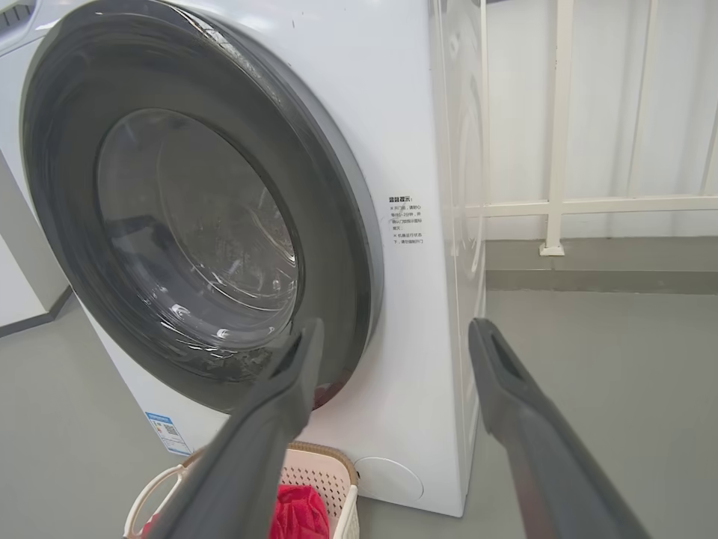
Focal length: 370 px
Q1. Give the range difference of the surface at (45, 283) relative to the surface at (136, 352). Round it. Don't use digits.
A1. Eighty-one centimetres.

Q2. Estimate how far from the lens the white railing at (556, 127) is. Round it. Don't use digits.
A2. Eighty-five centimetres.

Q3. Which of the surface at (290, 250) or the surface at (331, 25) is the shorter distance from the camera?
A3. The surface at (331, 25).

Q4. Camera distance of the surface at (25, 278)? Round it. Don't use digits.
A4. One hundred twenty-seven centimetres.

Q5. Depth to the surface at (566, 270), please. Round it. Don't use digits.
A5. Ninety-one centimetres.

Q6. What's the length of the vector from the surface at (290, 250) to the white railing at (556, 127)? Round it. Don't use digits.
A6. Seventy-eight centimetres.

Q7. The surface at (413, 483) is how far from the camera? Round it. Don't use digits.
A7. Forty-six centimetres.

